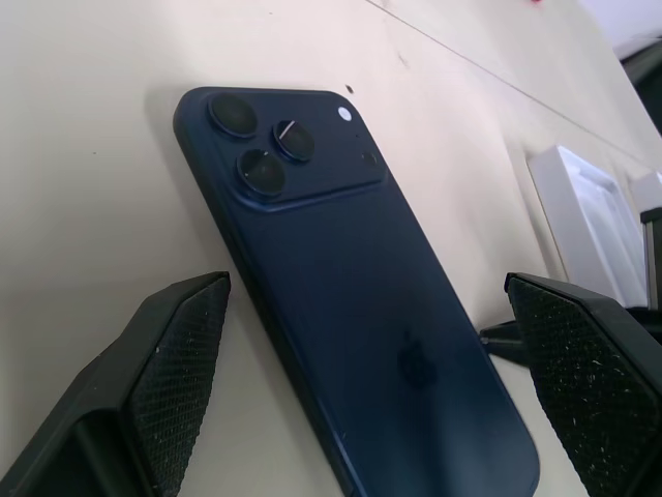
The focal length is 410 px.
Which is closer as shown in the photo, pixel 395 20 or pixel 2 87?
pixel 2 87

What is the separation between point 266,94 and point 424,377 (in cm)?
10.0

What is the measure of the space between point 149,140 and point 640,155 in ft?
2.01

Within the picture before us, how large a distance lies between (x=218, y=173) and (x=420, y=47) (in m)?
0.18

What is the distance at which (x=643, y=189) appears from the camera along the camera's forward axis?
41.7cm

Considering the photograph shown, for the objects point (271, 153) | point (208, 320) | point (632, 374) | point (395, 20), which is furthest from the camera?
point (395, 20)

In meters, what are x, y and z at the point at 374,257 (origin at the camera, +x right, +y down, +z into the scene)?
(0.014, 0.002, 0.129)

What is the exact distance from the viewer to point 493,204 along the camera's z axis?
0.22 metres

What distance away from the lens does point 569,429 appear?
0.07 m

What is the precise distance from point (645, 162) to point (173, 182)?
0.62 metres

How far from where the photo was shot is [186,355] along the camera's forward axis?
0.242 feet

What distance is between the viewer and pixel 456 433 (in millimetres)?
119

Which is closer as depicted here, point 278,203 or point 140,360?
point 140,360

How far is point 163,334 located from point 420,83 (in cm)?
20.0

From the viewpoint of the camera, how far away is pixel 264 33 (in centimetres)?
15.6

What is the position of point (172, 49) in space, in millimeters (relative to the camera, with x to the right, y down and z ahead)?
(-50, -63, 126)

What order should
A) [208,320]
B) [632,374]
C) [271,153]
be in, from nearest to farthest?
[632,374] → [208,320] → [271,153]

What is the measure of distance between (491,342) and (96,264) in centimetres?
13.5

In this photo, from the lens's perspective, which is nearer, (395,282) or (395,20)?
(395,282)

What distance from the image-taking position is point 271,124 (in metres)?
0.12

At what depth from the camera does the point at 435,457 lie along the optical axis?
0.11 m

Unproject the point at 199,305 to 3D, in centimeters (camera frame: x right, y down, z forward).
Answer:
(-2.6, 1.1, 8.1)

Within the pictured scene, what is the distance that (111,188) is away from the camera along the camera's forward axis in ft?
0.32
